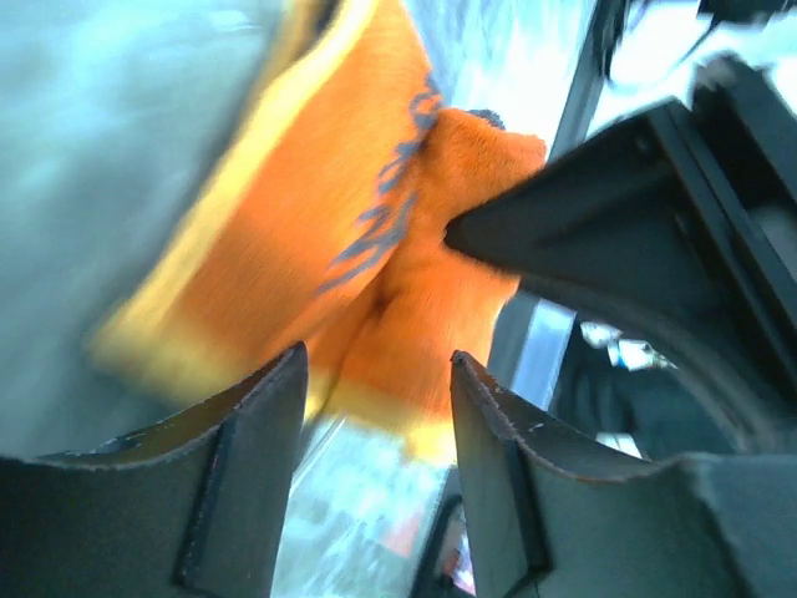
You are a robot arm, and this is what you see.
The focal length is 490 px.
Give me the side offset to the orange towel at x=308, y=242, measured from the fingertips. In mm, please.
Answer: 19 mm left
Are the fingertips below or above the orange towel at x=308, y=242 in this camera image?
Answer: below
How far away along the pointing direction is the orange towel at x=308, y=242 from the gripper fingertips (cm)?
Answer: 1.7 cm
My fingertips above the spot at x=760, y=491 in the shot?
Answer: yes
